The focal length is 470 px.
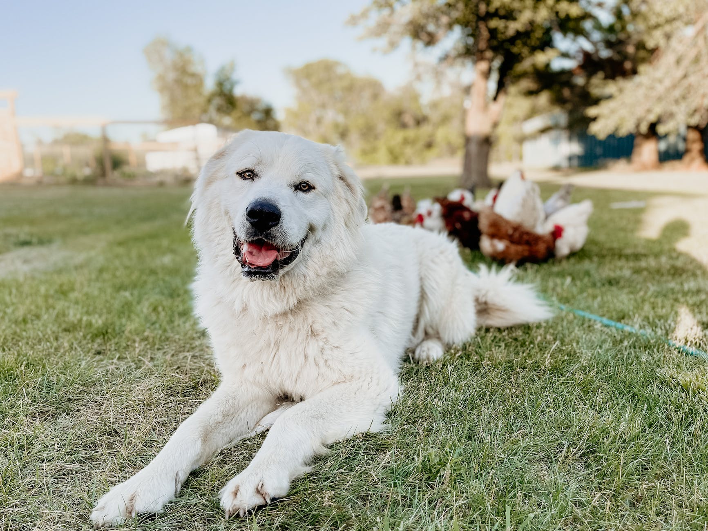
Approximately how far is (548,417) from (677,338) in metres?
1.55

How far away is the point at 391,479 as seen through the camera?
1819 millimetres

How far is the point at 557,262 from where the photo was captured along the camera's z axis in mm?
5699

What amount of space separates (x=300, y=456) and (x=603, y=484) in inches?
46.2

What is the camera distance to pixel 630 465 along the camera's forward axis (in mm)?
1827

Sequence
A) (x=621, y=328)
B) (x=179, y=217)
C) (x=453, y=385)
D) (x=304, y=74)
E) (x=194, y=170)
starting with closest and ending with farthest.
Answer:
(x=453, y=385) → (x=621, y=328) → (x=179, y=217) → (x=194, y=170) → (x=304, y=74)

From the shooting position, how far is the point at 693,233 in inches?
285

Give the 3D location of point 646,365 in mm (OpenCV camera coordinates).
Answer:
(1683, 577, 2688)

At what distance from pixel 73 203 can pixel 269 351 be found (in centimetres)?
1576

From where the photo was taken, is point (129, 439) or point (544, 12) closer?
point (129, 439)

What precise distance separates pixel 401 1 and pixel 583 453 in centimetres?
1598

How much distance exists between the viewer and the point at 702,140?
2253cm

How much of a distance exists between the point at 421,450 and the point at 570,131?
31964 mm

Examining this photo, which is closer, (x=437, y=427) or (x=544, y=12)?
(x=437, y=427)

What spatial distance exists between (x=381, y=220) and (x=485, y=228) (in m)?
1.47

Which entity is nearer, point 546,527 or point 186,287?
point 546,527

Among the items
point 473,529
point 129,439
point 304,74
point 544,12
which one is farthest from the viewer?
point 304,74

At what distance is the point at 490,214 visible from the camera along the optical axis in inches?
215

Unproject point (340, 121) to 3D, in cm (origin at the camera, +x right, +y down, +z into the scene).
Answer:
(-212, -2201, 7119)

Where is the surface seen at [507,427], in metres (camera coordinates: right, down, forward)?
(0.71, 0.75, 2.16)

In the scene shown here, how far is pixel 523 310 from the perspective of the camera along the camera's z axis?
135 inches

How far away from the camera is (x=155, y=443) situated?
215 centimetres

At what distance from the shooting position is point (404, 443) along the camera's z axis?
205cm
